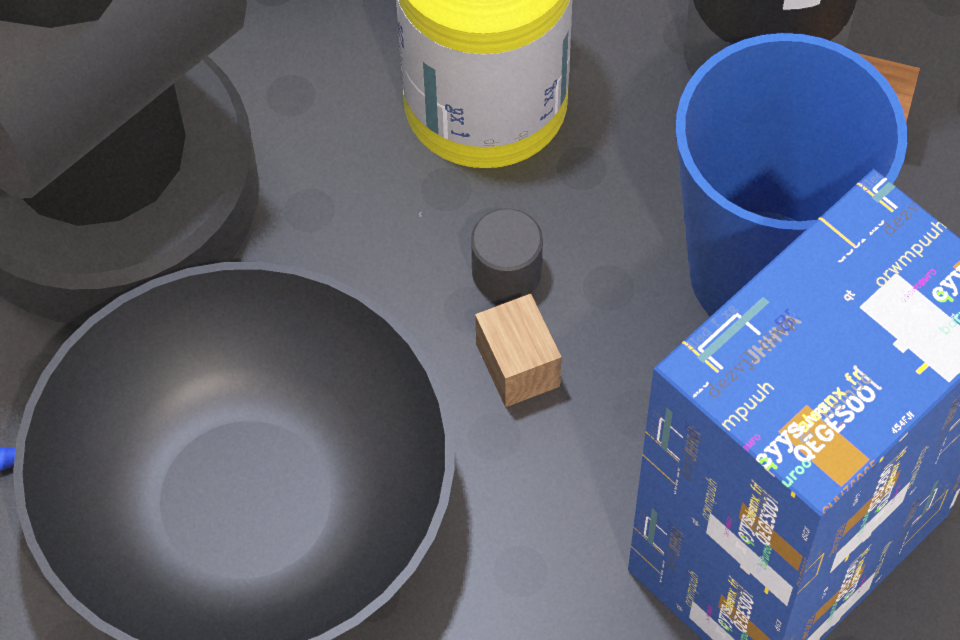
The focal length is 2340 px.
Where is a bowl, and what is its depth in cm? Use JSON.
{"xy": [234, 458], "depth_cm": 80.2}
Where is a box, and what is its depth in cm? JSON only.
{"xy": [807, 427], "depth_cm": 64.0}
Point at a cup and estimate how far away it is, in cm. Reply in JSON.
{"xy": [775, 150], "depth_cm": 81.6}
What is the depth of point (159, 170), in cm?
80.4
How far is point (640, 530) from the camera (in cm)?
74.9
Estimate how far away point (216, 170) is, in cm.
82.0
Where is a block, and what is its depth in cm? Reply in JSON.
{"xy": [518, 350], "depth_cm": 79.9}
